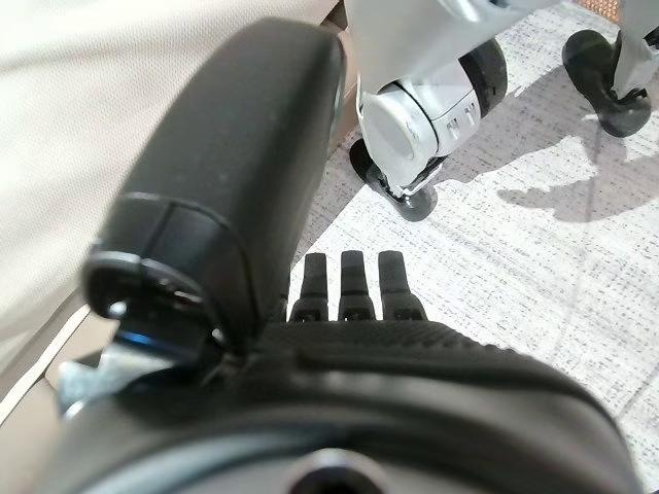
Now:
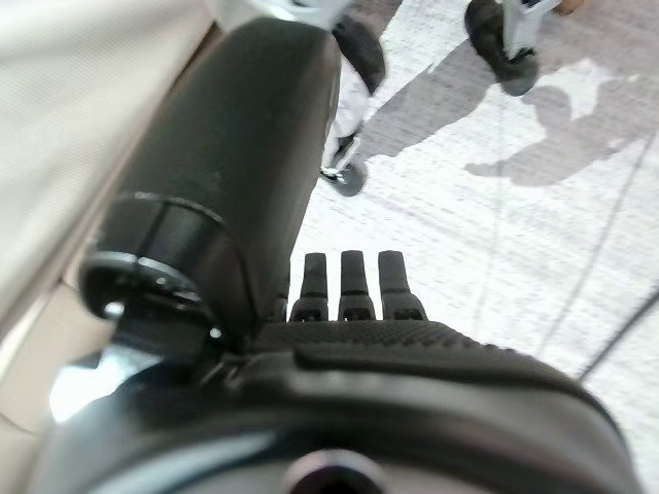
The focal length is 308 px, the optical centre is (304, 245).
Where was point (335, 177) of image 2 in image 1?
[402, 199]
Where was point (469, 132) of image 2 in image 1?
[555, 172]
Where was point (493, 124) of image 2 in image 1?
[583, 166]
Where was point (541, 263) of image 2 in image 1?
[618, 326]
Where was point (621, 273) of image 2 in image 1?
out of view
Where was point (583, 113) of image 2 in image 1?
out of view
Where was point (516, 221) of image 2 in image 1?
[596, 275]
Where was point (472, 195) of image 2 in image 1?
[550, 239]
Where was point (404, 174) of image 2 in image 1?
[475, 206]
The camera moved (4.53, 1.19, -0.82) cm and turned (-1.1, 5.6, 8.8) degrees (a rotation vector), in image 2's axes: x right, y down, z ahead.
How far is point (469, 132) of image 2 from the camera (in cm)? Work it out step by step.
In image 1: (555, 172)
Lens distortion: small
Without the rotation = (555, 172) rotated by (1.1, -5.6, -8.8) degrees = (497, 138)
Disparity in x = 497 − 469 = 28 px
Pixels from centre = 497 − 304 = 193 px
Depth = (focal length × move right − pixels from centre × move ahead) / disparity = (308 × 4.53 − 193 × (-0.82)) / 28 = (1395.24 − (-158.26)) / 28 = 1553.5 / 28 = 55.5 cm
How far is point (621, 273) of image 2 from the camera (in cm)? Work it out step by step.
In image 1: out of view, so can't triangulate
Estimated depth ≈ 49.5 cm
